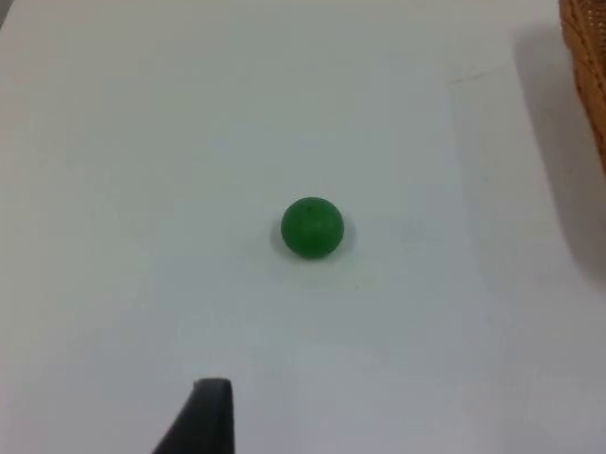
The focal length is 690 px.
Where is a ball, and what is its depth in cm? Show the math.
Position in the image: (313, 228)
Opposite edges: (280, 228), (344, 228)
Apparent size = 344 − 280 = 64 px
Actual size ≈ 4.5 cm
Depth = focal length × actual size ÷ apparent size = 690 × 4.5 ÷ 64 = 48.5 cm
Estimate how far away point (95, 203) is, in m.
0.54
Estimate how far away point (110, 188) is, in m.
0.55
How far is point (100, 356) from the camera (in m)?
0.45
